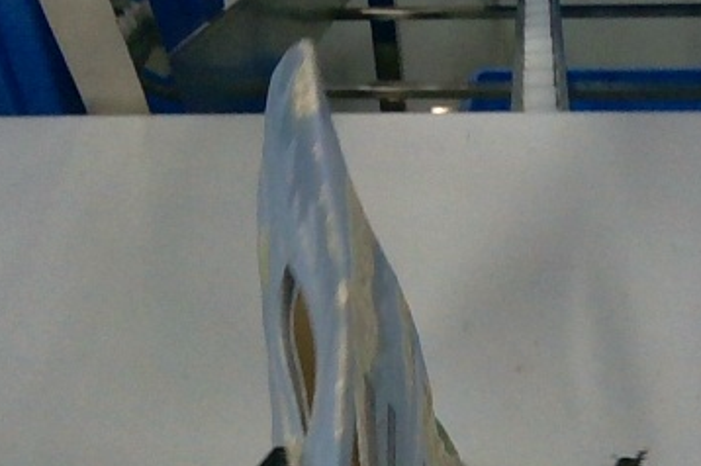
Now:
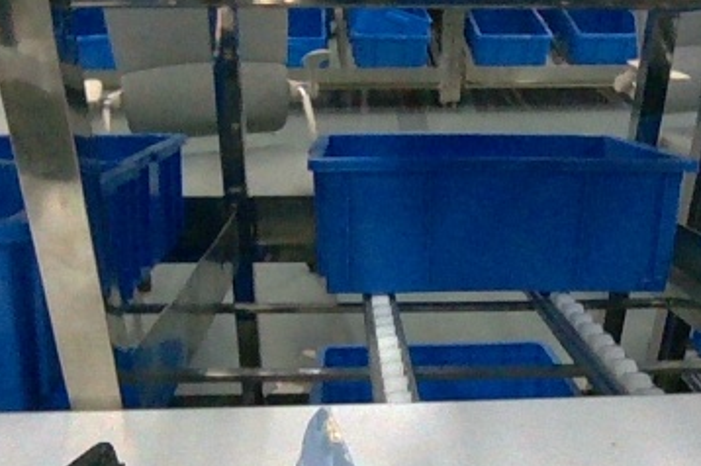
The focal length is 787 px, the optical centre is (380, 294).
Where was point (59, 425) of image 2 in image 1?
[66, 133]
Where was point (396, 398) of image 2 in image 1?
[535, 112]
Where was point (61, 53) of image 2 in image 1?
out of view
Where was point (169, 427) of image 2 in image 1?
[206, 140]
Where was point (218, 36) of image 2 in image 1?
out of view
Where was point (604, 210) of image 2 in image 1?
out of view
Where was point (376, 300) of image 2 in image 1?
out of view
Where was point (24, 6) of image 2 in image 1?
out of view
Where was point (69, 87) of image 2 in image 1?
out of view
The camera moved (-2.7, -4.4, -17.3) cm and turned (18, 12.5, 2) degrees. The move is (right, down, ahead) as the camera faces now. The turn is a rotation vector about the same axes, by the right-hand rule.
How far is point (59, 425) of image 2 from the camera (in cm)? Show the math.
In image 1: (66, 133)
Lens distortion: small
Without the rotation = (66, 133) rotated by (-18, -12.5, -2) degrees = (-152, 395)
Parallax in x = -152 - 59 = -211 px
Pixels from centre = -152 - 380 = -532 px
Depth = (focal length * move right - pixels from centre * move ahead) / parallax = (787 * (-2.7) - (-532) * (-17.3)) / (-211) = (-2124.9 - 9203.6) / (-211) = -11328.5 / (-211) = 53.7 cm
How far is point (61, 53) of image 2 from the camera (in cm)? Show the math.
In image 1: out of view, so can't triangulate
Depth by eye ≈ 45.2 cm
